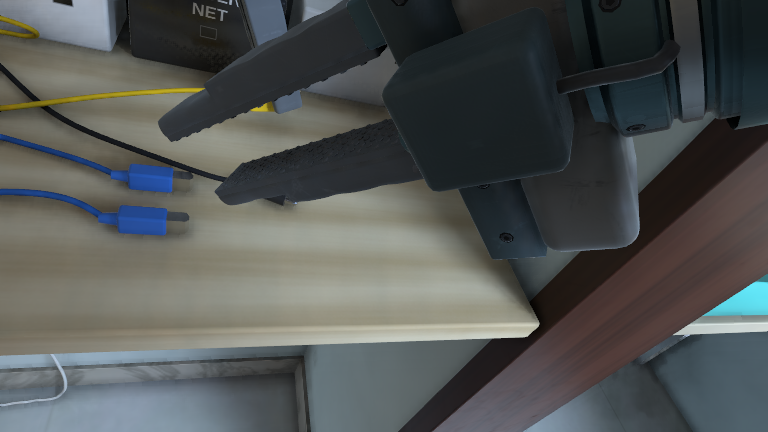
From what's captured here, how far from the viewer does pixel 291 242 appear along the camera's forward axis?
1.008 ft

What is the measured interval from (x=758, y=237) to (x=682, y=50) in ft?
0.970

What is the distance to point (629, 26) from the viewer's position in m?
0.082

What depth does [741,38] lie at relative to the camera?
7.7 cm

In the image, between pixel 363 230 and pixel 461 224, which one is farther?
pixel 461 224

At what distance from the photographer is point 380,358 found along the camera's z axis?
65.7cm

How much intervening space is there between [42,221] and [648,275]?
0.397 meters

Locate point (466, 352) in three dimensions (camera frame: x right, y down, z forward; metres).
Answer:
(0.088, 0.146, 0.452)

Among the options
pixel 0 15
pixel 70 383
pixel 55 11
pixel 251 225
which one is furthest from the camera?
pixel 70 383

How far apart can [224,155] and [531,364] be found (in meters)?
0.326

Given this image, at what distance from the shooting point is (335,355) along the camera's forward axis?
0.864m

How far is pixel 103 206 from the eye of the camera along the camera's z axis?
0.275 metres

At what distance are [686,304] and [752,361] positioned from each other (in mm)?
1403

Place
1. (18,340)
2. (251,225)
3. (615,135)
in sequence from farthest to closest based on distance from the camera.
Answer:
(251,225) > (18,340) > (615,135)

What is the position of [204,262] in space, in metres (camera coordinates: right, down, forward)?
(-0.115, 0.030, 0.271)

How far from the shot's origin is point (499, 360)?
38.5 cm

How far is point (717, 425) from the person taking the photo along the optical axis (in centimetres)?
142.0

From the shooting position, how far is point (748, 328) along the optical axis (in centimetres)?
61.1

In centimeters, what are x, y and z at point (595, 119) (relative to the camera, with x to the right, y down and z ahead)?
(5.2, -2.4, 10.4)

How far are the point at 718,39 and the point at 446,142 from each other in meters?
0.054

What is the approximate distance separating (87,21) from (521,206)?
41.4 cm

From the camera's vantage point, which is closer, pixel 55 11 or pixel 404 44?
pixel 404 44

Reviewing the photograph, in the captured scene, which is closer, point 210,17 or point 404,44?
point 404,44
